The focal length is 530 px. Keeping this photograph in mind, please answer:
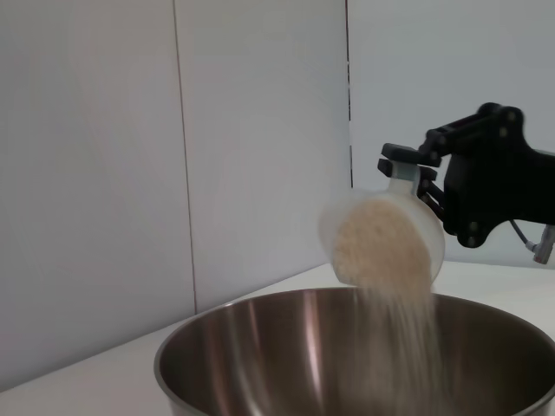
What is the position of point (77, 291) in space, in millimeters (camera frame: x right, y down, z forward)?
(-197, 83, 541)

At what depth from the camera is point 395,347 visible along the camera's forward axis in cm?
38.3

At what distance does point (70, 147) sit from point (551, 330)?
51.8 cm

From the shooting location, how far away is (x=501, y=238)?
803 mm

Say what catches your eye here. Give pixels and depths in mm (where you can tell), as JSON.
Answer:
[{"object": "cup", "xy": [385, 239]}, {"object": "bowl", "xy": [260, 346], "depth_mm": 390}]

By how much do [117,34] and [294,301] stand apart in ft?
1.161

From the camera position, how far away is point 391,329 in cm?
38.5

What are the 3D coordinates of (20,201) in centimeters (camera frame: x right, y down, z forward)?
(-23.2, -0.8, 49.3)

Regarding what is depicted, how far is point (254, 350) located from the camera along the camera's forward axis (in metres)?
0.386

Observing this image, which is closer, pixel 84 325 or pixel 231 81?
pixel 84 325

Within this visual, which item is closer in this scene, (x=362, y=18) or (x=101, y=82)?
(x=101, y=82)

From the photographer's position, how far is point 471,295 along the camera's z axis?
669 mm

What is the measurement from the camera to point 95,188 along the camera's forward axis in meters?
0.552

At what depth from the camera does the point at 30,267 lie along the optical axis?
50.2 cm

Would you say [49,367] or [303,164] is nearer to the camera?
[49,367]

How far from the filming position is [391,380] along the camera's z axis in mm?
380

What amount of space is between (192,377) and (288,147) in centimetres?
51.7

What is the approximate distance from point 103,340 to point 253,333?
0.247 metres
